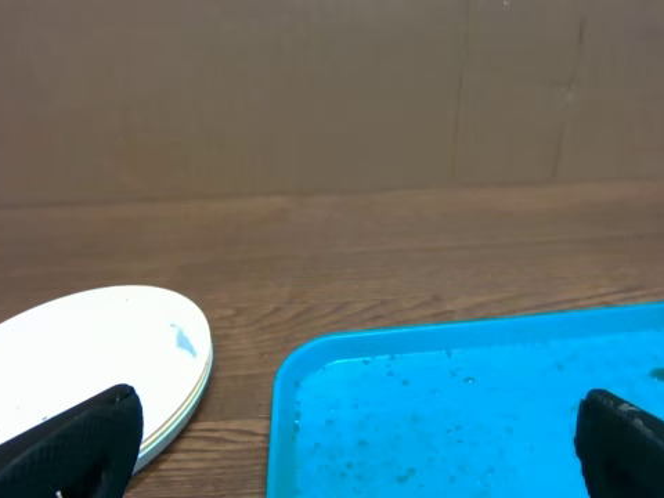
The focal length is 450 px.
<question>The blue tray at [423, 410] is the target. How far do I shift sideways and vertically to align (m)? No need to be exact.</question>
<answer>Relative to where the gripper currently aims, the blue tray at [423, 410] lies 0.04 m to the right and 0.15 m down.</answer>
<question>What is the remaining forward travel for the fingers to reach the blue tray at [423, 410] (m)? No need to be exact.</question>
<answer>Moving straight along its axis, the tool tip reaches the level of the blue tray at [423, 410] after 0.15 m.</answer>
